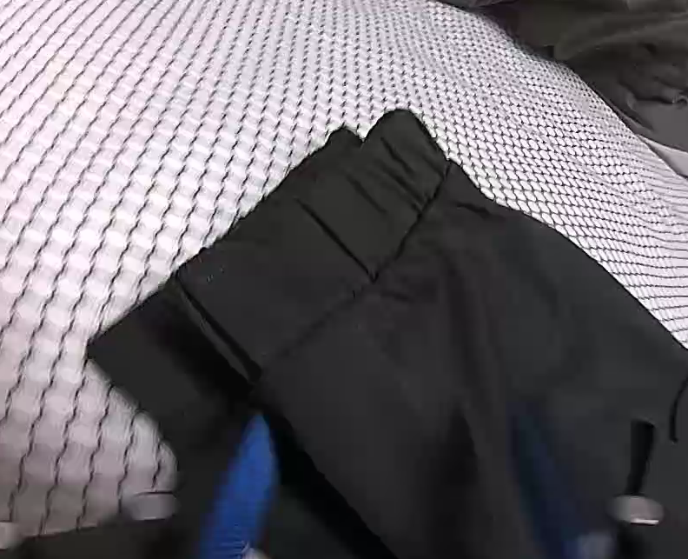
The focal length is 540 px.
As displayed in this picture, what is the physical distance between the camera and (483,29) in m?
0.488

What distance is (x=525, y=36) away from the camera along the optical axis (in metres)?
0.516

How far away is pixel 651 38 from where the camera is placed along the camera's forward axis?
46.3cm

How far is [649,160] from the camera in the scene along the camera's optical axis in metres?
0.500

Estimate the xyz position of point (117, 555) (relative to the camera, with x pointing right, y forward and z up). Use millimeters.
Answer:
(-36, 70, -42)

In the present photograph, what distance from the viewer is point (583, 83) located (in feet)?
1.767

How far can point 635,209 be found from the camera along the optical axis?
411mm

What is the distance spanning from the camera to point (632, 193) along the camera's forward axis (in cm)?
42.8

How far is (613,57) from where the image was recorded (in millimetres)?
505

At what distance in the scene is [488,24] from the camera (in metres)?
0.508
